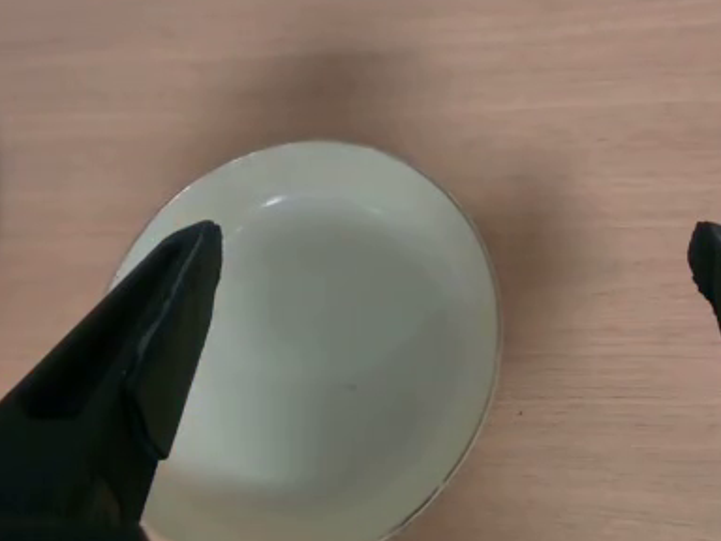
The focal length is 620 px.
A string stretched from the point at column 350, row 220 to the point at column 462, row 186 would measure 5 cm.
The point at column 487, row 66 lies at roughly 28 cm from the camera.
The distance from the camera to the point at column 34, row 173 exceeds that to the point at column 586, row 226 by 10 cm.
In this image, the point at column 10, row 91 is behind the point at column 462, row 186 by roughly 11 cm.
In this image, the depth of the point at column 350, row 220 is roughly 26 cm.
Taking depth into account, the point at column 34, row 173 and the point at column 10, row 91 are 7 cm apart.
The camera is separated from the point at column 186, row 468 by 23 cm.
